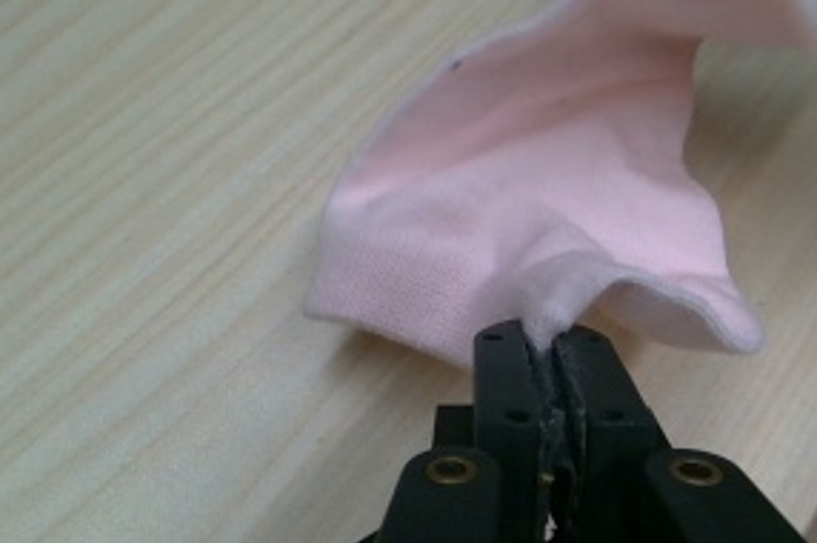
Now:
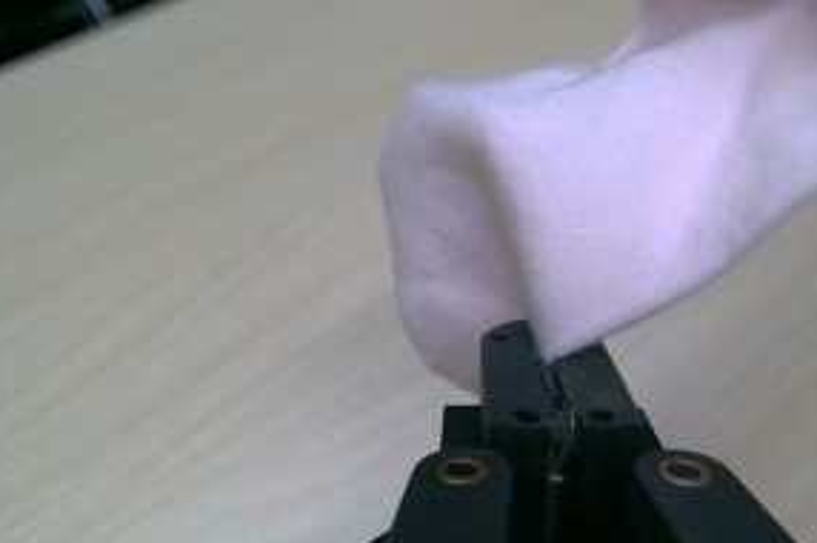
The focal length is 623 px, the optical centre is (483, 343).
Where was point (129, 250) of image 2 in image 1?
out of view
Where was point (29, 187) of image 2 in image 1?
out of view
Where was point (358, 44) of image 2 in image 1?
out of view
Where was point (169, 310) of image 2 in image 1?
out of view
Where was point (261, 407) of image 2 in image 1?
out of view
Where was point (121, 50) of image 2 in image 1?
out of view
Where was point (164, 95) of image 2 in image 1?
out of view
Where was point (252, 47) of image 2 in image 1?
out of view
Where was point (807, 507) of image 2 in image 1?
hidden
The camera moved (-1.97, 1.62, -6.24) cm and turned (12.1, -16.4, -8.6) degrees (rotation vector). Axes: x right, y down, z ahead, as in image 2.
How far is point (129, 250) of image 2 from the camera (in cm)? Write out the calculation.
Match in image 1: out of view, so can't triangulate
Depth by eye ≈ 26.3 cm
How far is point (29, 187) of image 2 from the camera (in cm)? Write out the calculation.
Match in image 1: out of view, so can't triangulate
Depth by eye ≈ 29.3 cm
